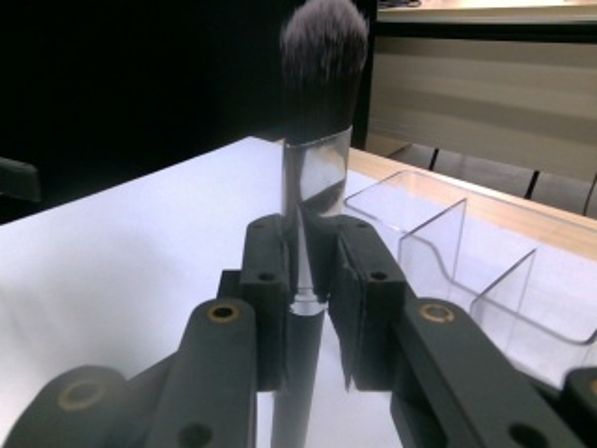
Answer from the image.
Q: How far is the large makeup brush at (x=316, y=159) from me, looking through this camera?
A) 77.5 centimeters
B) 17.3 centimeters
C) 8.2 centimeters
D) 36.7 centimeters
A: C
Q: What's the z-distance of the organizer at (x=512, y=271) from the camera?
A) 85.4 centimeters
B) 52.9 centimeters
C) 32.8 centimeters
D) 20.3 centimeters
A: D
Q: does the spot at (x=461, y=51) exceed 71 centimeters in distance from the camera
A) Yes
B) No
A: A
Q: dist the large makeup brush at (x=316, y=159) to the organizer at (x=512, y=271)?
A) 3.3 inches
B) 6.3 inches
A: B
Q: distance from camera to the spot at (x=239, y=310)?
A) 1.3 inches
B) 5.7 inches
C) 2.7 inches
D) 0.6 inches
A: C
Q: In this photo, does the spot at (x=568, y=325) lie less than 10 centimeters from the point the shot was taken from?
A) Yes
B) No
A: B
